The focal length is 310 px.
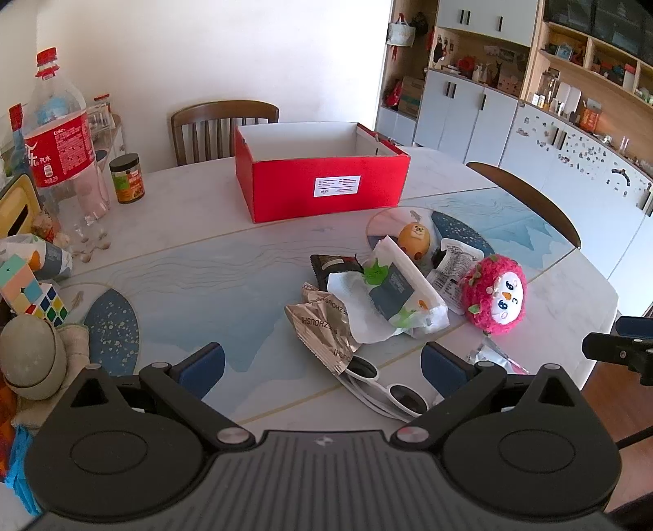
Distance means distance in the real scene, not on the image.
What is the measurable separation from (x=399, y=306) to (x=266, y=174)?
262 millimetres

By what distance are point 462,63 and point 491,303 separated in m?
2.95

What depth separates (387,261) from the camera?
34.5 centimetres

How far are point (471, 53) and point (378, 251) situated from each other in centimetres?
294.5

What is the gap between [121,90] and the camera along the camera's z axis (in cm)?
84.1

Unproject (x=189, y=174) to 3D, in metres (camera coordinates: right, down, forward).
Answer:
(-0.291, -0.213, 0.597)

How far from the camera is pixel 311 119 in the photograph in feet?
4.50

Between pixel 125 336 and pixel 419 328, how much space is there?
0.33m

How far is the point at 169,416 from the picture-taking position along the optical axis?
7.2 cm

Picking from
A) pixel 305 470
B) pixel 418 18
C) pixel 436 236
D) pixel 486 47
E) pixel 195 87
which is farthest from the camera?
pixel 418 18

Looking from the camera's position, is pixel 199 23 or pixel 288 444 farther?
pixel 199 23

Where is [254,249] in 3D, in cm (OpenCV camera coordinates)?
(-10.0, -3.2, 43.0)

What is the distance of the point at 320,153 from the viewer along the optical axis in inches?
25.34

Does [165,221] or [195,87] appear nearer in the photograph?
[165,221]

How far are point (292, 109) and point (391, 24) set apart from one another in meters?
2.16

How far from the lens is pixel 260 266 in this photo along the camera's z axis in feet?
1.33

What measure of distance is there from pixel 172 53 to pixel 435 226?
115.4cm

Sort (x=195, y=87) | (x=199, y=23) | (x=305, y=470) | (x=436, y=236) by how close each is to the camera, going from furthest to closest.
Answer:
(x=195, y=87) → (x=199, y=23) → (x=436, y=236) → (x=305, y=470)

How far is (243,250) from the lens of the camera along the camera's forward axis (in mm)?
427

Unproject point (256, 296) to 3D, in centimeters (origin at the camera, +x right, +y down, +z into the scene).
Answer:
(-8.2, 2.9, 36.6)

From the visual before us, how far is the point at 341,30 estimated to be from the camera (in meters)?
1.10

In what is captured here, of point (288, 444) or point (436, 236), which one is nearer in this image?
point (288, 444)

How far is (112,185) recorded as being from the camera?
1.830 feet
